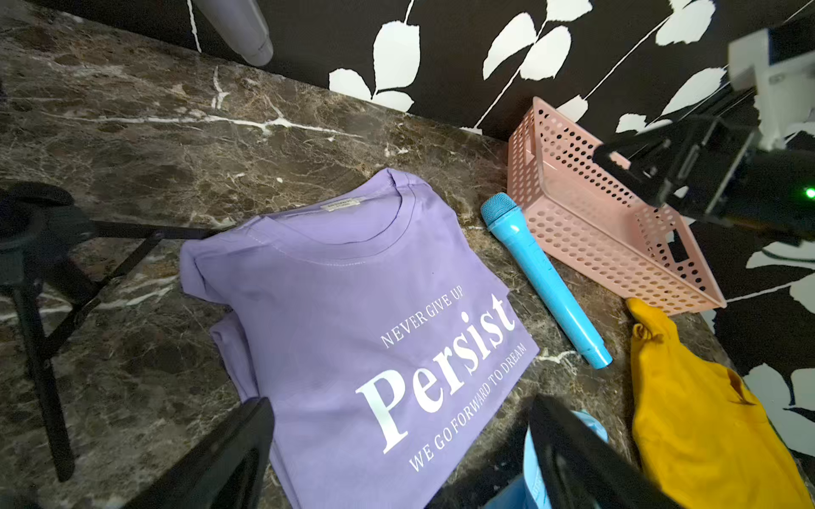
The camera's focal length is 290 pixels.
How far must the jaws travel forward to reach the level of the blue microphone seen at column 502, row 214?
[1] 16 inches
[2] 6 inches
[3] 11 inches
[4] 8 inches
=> [3]
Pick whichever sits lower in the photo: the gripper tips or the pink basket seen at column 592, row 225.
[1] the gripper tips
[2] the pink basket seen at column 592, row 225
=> [1]
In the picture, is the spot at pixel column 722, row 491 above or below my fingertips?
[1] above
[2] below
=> [2]
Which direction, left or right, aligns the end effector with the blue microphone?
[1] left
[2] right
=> [2]
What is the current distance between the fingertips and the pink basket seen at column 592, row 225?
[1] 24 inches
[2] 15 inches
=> [2]
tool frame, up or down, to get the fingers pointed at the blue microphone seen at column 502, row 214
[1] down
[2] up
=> [1]
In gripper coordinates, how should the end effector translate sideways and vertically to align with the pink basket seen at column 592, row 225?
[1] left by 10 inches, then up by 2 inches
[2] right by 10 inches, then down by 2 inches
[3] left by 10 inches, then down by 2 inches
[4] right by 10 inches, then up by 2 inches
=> [2]
